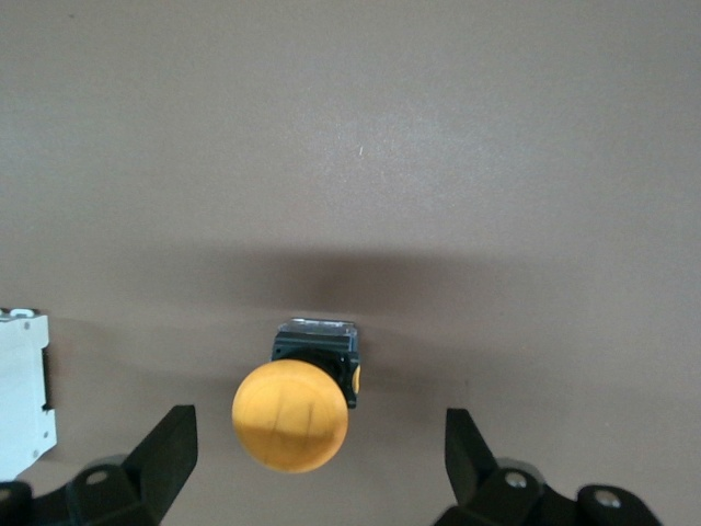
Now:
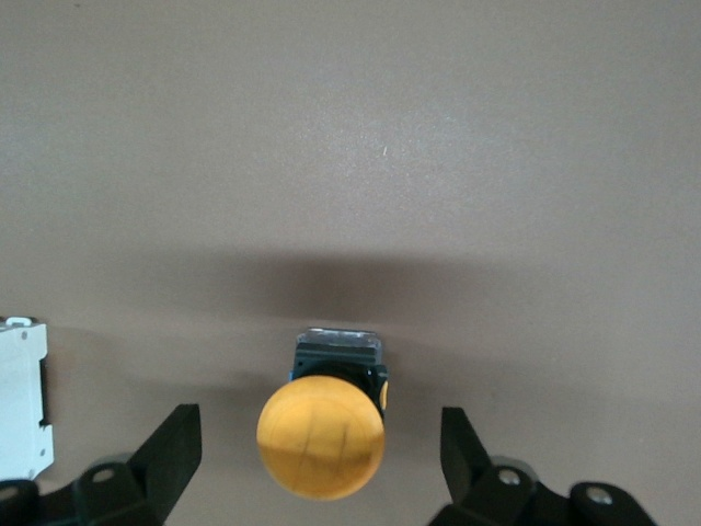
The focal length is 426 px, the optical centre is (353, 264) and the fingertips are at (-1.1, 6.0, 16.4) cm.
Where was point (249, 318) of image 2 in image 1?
[236, 309]
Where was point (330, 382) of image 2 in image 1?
[298, 365]
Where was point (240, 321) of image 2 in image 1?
[228, 312]
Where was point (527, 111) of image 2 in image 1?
[496, 111]
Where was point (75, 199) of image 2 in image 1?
[72, 198]
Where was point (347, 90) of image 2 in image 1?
[325, 93]
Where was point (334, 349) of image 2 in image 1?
[311, 337]
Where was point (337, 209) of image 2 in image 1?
[317, 206]
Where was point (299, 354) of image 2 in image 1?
[278, 342]
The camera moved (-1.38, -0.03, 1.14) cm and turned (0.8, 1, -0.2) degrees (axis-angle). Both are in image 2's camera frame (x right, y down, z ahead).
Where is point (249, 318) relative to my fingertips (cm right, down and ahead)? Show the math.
Match in image 1: (236, 309)
Lens distortion: small
With the camera's turn undone = (236, 309) rotated by (-0.8, -1, 0.2) degrees = (228, 315)
Shift in x = 228 − 249 = -21 px
Pixels from centre = 228 − 353 = -125 px
Depth = (focal length × move right − pixels from centre × move ahead) ÷ shift = (426 × (-1.38) − (-125) × 1.14) ÷ (-21) = (-587.88 − (-142.5)) ÷ (-21) = -445.38 ÷ (-21) = 21.2 cm
Right of the camera = (x − centre x) × depth ÷ focal length = (249 − 353) × 21.2 ÷ 426 = -5.2 cm
Down from the camera = (y − centre y) × depth ÷ focal length = (318 − 264) × 21.2 ÷ 426 = 2.7 cm
Offset = (right, down, depth) − fingertips = (-5.2, 2.7, 21.2) − (-1.1, 6.0, 16.4) = (-4.1, -3.3, 4.8) cm
Between the fingers? no
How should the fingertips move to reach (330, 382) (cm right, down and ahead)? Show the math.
Match in image 1: (298, 365)
Lens distortion: small
With the camera's turn undone = (298, 365) rotated by (-0.8, -1, 0.2) degrees = (290, 371)
Shift in x = 290 − 330 = -40 px
Pixels from centre = 290 − 353 = -63 px
Depth = (focal length × move right − pixels from centre × move ahead) ÷ shift = (426 × (-1.38) − (-63) × 1.14) ÷ (-40) = (-587.88 − (-71.82)) ÷ (-40) = -516.06 ÷ (-40) = 12.9 cm
Right of the camera = (x − centre x) × depth ÷ focal length = (330 − 353) × 12.9 ÷ 426 = -0.7 cm
Down from the camera = (y − centre y) × depth ÷ focal length = (382 − 264) × 12.9 ÷ 426 = 3.6 cm
Offset = (right, down, depth) − fingertips = (-0.7, 3.6, 12.9) − (-1.1, 6.0, 16.4) = (0.4, -2.4, -3.5) cm
Between the fingers? no
